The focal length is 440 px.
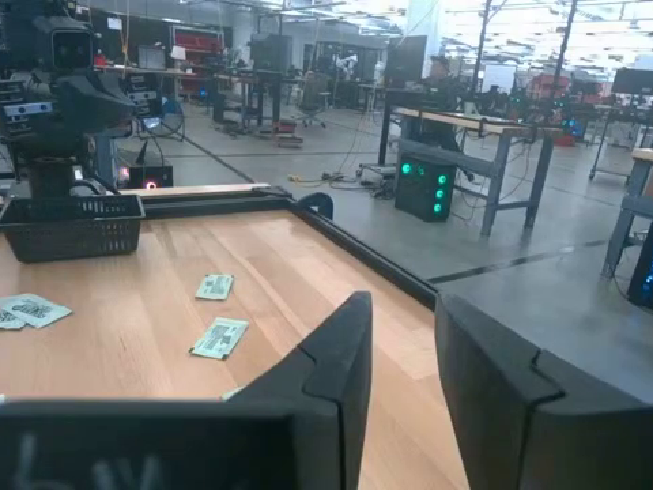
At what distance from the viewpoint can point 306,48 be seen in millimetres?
4575

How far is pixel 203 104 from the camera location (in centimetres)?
486.5

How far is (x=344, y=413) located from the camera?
0.06 metres

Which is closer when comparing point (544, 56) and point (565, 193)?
point (544, 56)

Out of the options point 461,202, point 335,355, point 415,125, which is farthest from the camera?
point 461,202

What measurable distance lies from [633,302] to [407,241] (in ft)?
4.75

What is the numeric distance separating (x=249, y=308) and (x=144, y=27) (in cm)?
444.1

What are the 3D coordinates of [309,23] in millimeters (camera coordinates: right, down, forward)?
(-166, -2265, 4488)

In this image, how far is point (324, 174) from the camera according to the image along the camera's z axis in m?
3.95

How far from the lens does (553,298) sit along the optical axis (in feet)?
7.94

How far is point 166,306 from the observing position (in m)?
0.48

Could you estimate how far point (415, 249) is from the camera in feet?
9.61

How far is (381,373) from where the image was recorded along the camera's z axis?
0.40 m

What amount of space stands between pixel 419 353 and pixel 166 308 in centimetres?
26.9

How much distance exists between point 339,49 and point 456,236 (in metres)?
2.49

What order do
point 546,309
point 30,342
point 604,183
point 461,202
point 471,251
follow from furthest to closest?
1. point 604,183
2. point 461,202
3. point 471,251
4. point 546,309
5. point 30,342

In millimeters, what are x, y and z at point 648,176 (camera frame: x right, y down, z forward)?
(1967, -420, 2538)

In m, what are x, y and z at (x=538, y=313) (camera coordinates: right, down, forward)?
(1.116, 0.361, 2.244)

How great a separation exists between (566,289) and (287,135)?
125.66 inches

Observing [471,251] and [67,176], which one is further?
[471,251]

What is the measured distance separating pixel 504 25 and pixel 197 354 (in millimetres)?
4420

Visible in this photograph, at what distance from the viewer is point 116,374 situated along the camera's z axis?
0.38 metres

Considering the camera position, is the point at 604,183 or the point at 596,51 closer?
the point at 596,51
